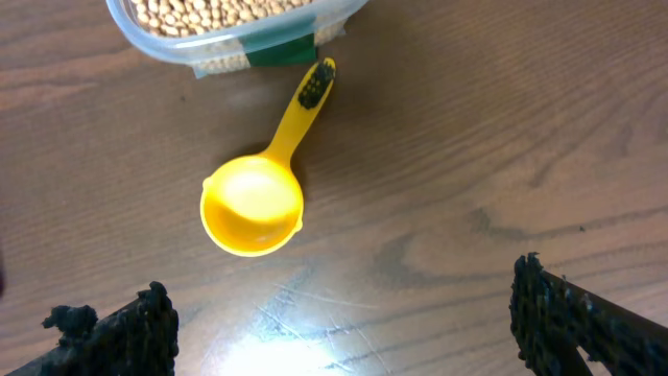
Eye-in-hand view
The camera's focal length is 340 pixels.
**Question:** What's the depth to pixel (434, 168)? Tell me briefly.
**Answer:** From where the picture was taken, pixel (434, 168) is about 10.0 inches away.

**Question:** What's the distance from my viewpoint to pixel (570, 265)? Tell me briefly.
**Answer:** Seen from the camera, pixel (570, 265) lies at a depth of 9.9 inches.

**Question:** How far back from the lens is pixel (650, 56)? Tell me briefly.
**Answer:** From the lens, pixel (650, 56) is about 10.6 inches away.

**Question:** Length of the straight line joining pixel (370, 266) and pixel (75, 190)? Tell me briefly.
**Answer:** The estimated distance from pixel (75, 190) to pixel (370, 266) is 8.7 inches.

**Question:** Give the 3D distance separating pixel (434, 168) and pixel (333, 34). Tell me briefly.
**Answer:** The Euclidean distance from pixel (434, 168) to pixel (333, 34) measures 5.0 inches.

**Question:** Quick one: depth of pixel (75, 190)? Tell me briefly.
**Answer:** Looking through the camera, pixel (75, 190) is about 9.6 inches away.

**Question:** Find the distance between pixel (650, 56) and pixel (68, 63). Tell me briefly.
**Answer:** Pixel (68, 63) lies at a distance from pixel (650, 56) of about 17.9 inches.

